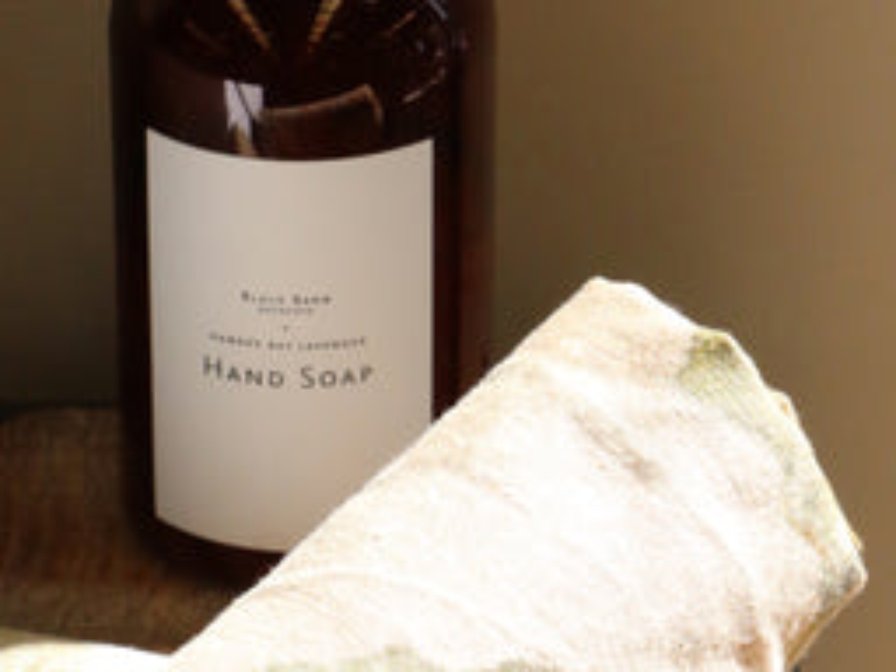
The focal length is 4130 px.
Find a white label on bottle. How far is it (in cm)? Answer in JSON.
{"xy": [285, 330], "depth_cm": 87.0}
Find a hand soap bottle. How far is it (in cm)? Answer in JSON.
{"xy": [292, 162], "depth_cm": 85.2}
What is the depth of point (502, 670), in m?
0.77
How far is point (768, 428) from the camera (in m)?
0.80
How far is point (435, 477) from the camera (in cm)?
79.6
